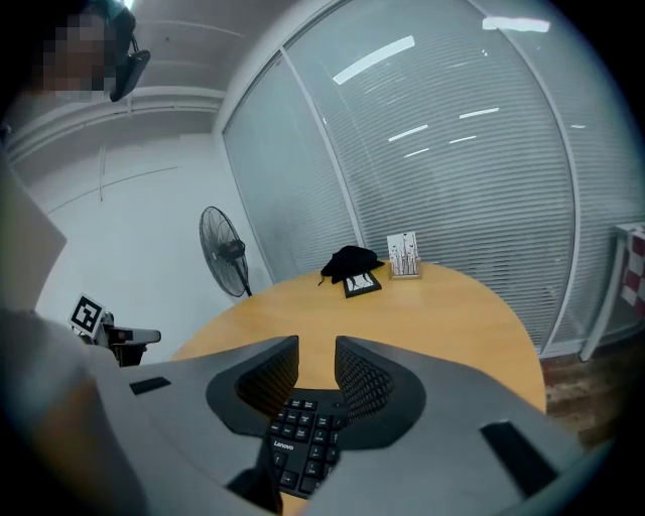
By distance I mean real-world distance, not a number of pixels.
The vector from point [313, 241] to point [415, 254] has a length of 75 cm.
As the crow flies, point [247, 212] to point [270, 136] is 80 cm.
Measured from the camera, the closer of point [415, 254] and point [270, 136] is point [415, 254].
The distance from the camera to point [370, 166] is 70 cm.
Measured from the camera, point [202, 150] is 128 cm away.
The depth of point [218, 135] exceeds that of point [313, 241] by 22 cm.
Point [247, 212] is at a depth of 149 cm.
